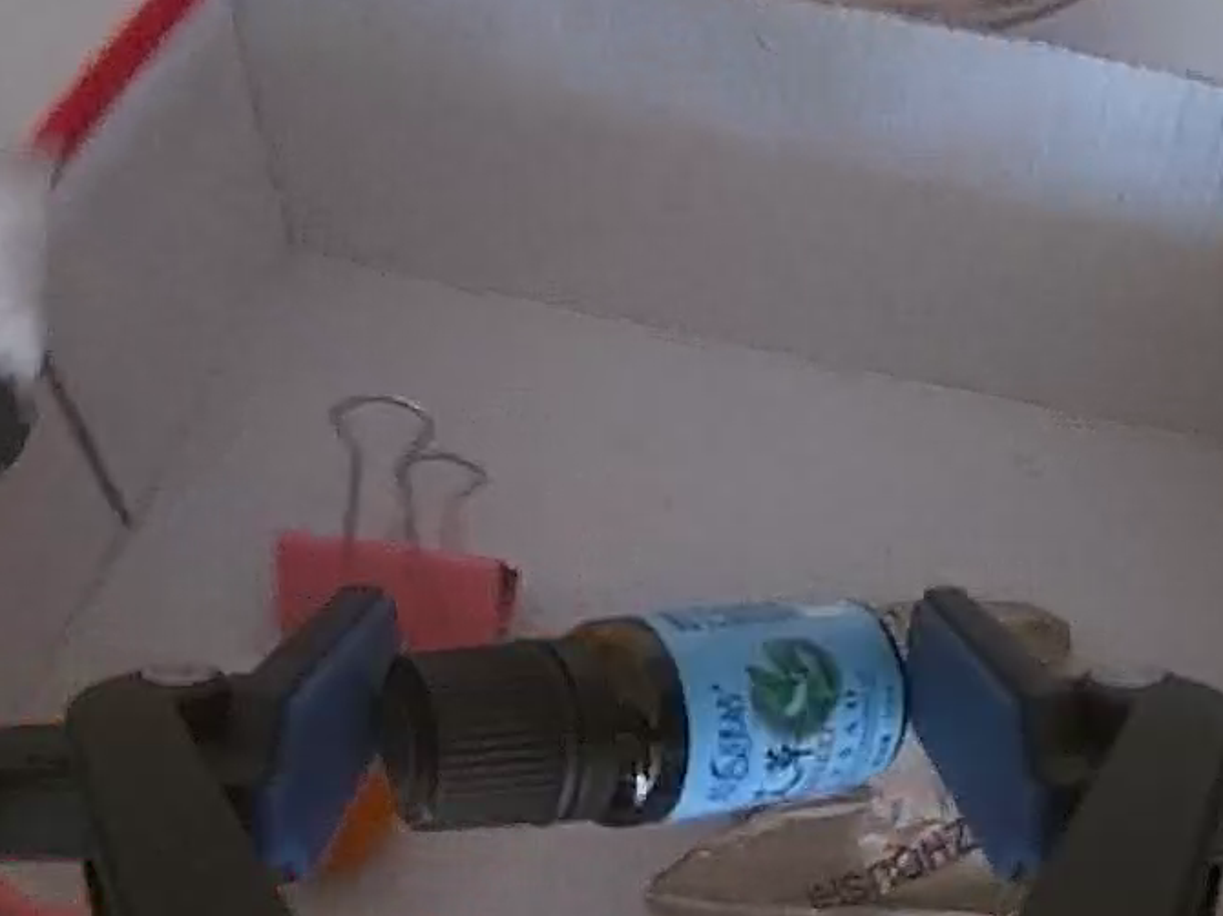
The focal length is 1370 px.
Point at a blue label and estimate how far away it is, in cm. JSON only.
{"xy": [796, 694], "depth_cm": 12.7}
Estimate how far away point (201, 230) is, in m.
0.321
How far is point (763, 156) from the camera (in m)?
0.301
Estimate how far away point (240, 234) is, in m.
0.342
